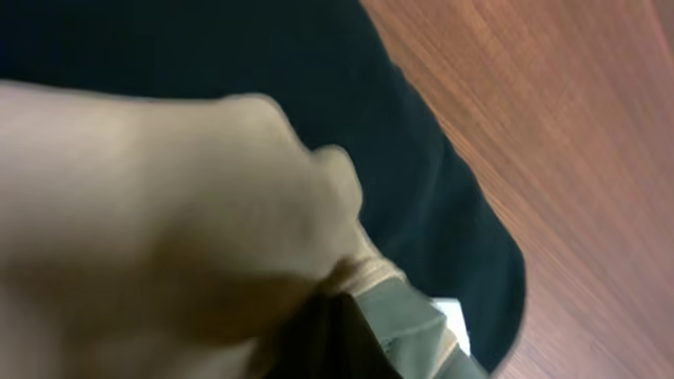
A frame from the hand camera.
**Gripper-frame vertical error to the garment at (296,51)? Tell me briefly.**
It's 6.2 cm up in the gripper's frame.

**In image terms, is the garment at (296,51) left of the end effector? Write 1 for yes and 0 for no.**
1

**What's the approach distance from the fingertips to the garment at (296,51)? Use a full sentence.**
The fingertips would draw level with the garment at (296,51) after a forward move of 8.3 cm.

